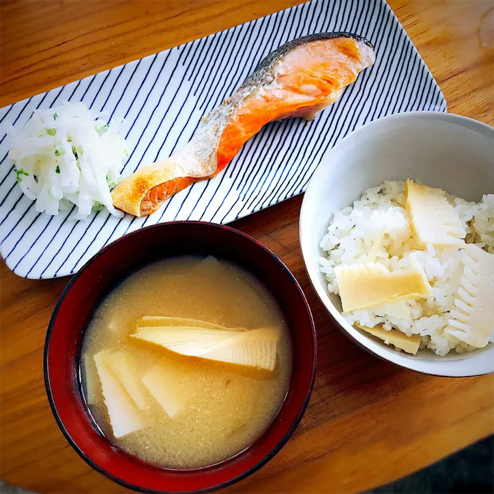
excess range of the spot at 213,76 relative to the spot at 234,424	7.5cm
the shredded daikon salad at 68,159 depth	37.7cm
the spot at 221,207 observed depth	37.6cm
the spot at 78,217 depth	37.3cm
